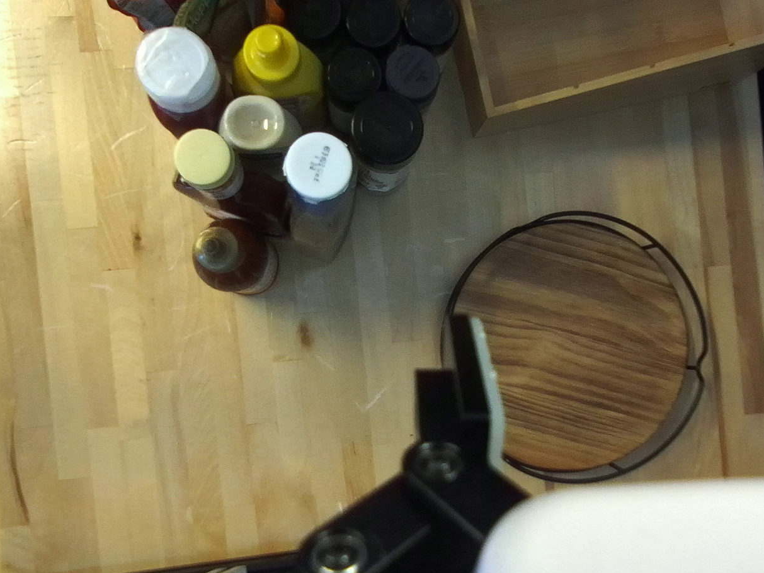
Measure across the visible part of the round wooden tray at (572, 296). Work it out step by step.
Real size ≈ 22.8 cm
Edges: (537, 225), (622, 458)
Size in the image = sqrt((622 - 537)^2 + (458 - 225)^2) = 248 px
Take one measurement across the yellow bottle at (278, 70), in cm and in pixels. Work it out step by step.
Real size ≈ 7.1 cm
Edges: (241, 49), (323, 95)
Size in the image = sqrt((323 - 241)^2 + (95 - 49)^2) = 94 px
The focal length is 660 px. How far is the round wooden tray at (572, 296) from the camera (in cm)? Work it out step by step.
Distance from the camera = focal length * real size / size in the image = 660 * 22.8 / 248 = 60.7 cm
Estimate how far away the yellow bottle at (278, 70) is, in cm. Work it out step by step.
Distance from the camera = focal length * real size / size in the image = 660 * 7.1 / 94 = 49.9 cm
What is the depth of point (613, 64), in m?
0.627
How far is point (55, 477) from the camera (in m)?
0.597
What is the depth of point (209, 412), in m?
0.608
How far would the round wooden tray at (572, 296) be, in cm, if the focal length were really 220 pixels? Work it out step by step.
Distance from the camera = focal length * real size / size in the image = 220 * 22.8 / 248 = 20.2 cm
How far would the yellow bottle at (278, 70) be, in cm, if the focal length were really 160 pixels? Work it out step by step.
Distance from the camera = focal length * real size / size in the image = 160 * 7.1 / 94 = 12.1 cm
